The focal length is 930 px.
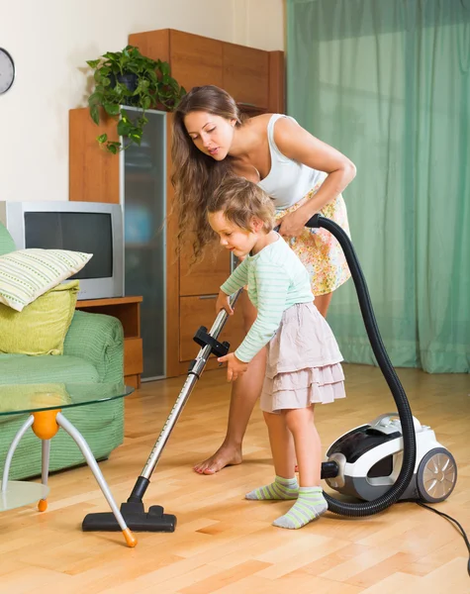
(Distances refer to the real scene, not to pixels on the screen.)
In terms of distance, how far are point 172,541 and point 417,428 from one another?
0.74m

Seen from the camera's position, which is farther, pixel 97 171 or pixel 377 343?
pixel 97 171

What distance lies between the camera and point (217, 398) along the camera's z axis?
14.3 ft

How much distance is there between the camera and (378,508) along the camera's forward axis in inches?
94.2

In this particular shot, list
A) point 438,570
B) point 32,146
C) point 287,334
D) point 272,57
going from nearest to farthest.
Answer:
point 438,570, point 287,334, point 32,146, point 272,57

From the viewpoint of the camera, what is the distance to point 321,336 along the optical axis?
242cm

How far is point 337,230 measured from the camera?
248 cm

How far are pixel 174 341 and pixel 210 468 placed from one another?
2.16m

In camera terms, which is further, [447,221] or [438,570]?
[447,221]

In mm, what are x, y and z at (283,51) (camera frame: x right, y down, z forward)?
(305, -1538, 5828)

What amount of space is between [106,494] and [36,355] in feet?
3.16

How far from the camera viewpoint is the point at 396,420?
2.59 meters

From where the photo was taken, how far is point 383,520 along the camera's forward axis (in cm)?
242

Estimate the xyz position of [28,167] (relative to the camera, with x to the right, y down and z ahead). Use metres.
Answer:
(-1.05, -0.65, 4.70)

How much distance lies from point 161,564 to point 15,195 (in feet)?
9.69

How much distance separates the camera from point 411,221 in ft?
17.7

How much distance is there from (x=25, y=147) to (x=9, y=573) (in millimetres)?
3023

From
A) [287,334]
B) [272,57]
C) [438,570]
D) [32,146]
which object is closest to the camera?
[438,570]

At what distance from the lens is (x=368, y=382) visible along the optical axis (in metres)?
4.84

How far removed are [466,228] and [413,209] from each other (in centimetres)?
35

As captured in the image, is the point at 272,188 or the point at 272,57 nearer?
the point at 272,188

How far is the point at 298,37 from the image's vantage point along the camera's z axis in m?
5.79

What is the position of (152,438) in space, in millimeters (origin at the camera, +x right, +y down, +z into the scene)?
(-305, 523, 3441)
